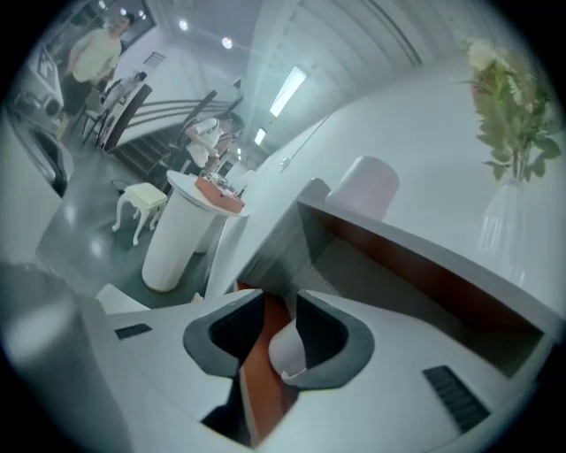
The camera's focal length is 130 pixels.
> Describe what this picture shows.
A fisheye view from a gripper shows its dark-tipped jaws around a white object near an open compartment, with flowers in a vase to the right and people in a bright room behind.
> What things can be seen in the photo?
Gripper jaws, a white cup-like object, a shelf or open compartment, flowers in a clear vase, a stool, a round white stand and some people are in view.
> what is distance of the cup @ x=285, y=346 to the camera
14.0cm
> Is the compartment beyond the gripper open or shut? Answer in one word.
Open
